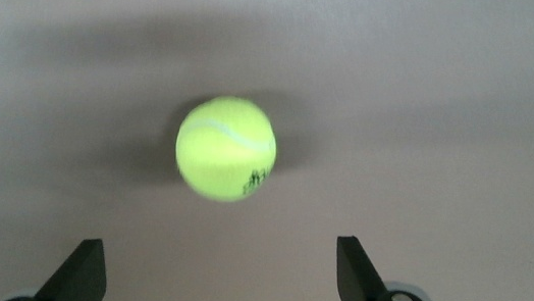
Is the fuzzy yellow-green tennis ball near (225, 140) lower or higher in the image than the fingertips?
higher
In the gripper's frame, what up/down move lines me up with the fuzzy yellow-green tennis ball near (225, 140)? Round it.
up by 1 inch
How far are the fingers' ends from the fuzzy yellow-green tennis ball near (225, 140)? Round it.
about 4 inches
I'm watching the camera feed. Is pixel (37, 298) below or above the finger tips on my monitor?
below
